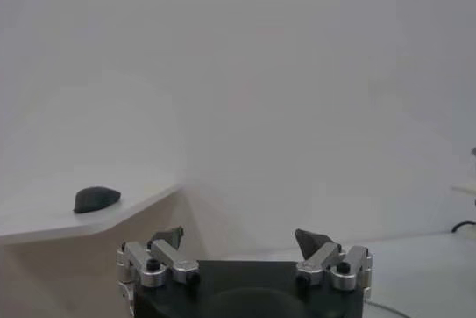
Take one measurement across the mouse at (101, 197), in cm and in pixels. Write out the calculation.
Real size ≈ 8.2 cm
Opposite edges: (75, 202), (120, 194)
Size in the image = √((120 − 75)² + (202 − 194)²) = 46 px
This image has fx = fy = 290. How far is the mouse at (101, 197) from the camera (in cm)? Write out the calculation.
Distance from the camera = focal length × real size ÷ size in the image = 290 × 8.2 ÷ 46 = 51.7 cm
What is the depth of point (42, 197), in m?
0.793
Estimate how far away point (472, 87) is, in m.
0.612
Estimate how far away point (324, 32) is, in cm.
63.6
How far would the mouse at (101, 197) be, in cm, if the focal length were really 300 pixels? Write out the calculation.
Distance from the camera = focal length × real size ÷ size in the image = 300 × 8.2 ÷ 46 = 53.5 cm
